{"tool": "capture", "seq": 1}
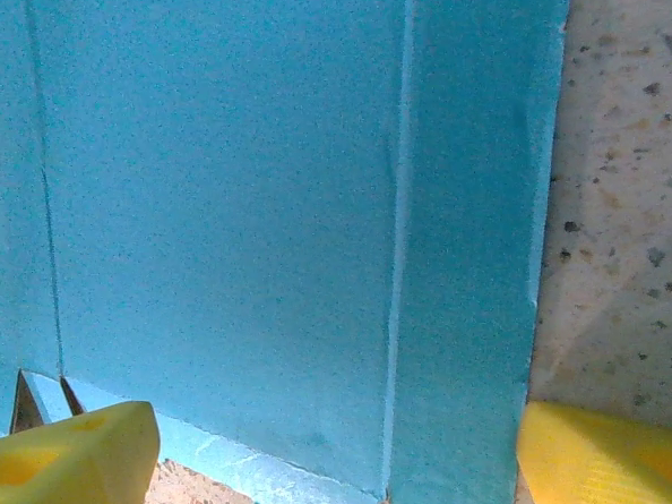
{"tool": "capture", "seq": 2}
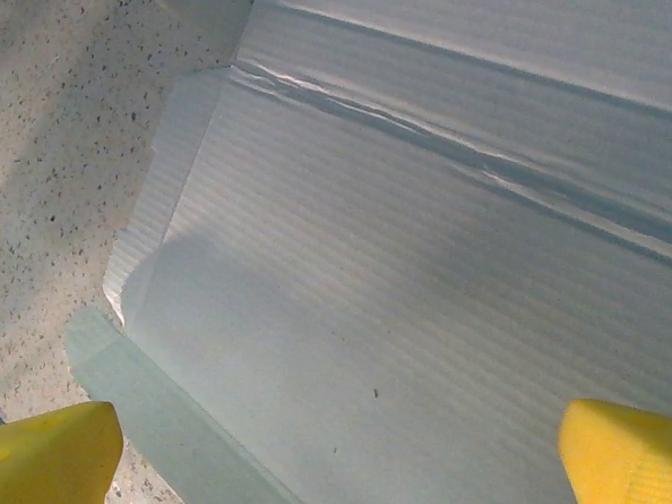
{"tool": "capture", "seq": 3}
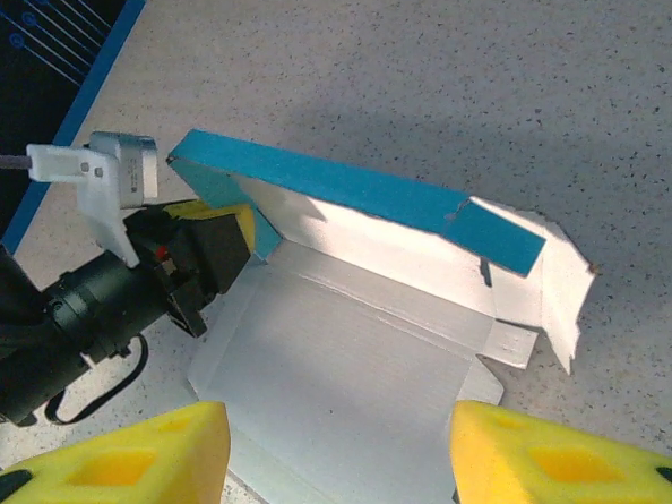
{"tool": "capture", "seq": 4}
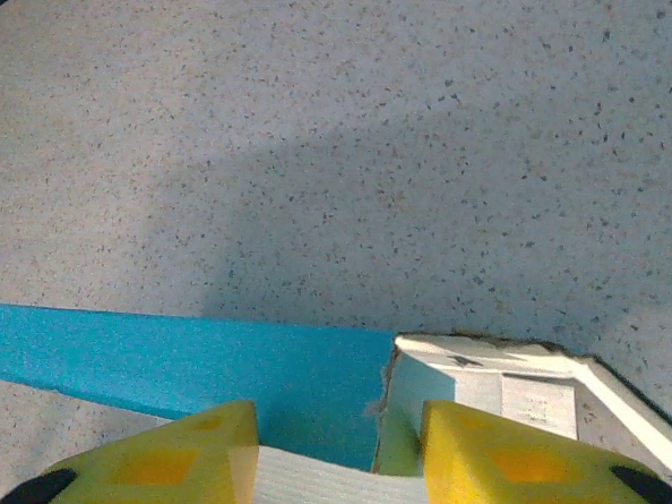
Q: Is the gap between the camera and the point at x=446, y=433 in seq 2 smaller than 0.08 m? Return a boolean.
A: false
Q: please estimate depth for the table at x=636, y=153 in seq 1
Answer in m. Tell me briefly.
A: Close to 0.076 m.
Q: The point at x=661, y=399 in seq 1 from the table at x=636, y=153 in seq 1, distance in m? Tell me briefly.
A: Straight line: 0.044 m.
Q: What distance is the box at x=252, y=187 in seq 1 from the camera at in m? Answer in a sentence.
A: Its depth is about 0.116 m.
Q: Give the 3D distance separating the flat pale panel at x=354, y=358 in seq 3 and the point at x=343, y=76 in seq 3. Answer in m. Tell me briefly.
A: 0.269 m or so.
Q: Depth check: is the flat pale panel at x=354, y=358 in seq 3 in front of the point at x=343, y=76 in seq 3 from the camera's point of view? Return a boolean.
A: true
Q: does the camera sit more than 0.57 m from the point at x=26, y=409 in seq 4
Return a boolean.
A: false
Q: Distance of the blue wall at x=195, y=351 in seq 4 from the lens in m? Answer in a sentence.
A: The blue wall at x=195, y=351 in seq 4 sits about 0.116 m away.
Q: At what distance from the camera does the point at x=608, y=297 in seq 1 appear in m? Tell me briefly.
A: Around 0.081 m.
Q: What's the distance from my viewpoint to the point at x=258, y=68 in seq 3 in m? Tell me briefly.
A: Roughly 0.493 m from the viewpoint.
